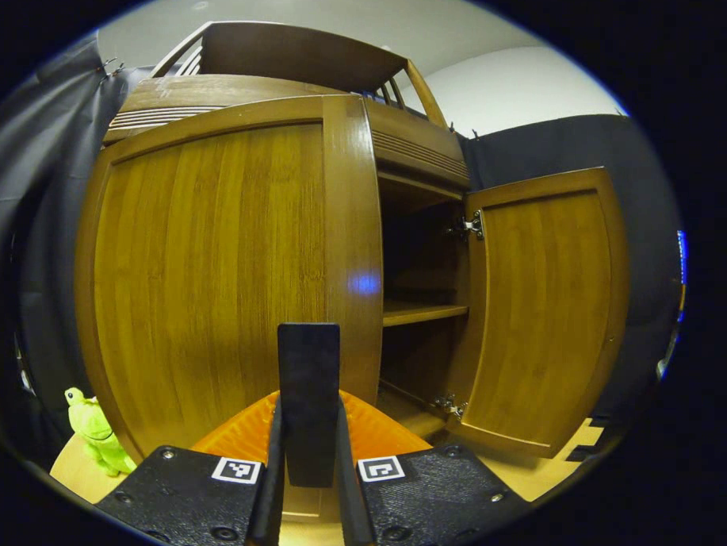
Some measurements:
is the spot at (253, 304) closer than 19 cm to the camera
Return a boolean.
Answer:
True
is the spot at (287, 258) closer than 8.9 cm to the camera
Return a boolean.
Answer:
False
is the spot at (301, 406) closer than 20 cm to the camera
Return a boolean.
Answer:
True
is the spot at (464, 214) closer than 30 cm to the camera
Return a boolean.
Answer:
False
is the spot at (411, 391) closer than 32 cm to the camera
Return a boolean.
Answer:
False
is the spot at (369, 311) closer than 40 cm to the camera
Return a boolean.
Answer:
True
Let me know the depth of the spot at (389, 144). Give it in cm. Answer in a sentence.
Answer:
The camera is 31.0 cm from the spot at (389, 144).
